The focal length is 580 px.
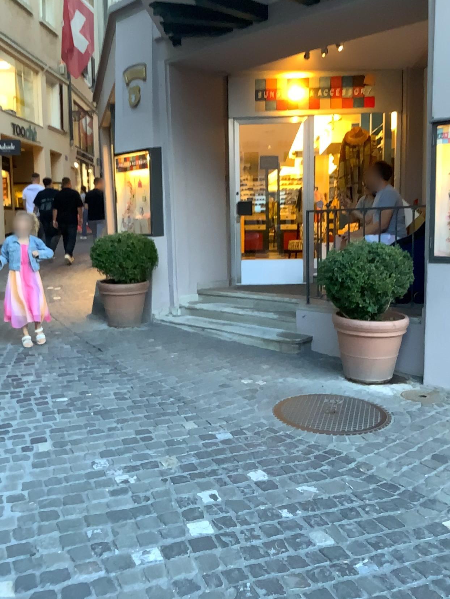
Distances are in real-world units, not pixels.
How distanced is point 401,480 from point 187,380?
191cm

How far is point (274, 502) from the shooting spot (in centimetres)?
256

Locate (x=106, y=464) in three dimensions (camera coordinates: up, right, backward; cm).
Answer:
(-82, -59, -290)

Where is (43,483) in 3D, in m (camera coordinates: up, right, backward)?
(-0.85, -0.84, -2.69)

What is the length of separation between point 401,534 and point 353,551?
25 centimetres

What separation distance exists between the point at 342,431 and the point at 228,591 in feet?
5.19

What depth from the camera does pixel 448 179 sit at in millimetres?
4142

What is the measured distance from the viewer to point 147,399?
12.7 feet

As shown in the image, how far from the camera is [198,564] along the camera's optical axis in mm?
2109

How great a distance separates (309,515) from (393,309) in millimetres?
2519

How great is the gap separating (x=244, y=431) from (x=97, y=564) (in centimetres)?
139

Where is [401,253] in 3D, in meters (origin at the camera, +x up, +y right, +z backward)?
(0.34, 1.29, -4.24)

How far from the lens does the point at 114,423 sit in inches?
135

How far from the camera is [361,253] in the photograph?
4132mm

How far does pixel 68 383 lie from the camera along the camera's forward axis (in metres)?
4.17

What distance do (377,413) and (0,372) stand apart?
109 inches

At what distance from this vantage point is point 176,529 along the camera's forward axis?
2332mm

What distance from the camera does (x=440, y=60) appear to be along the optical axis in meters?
3.98
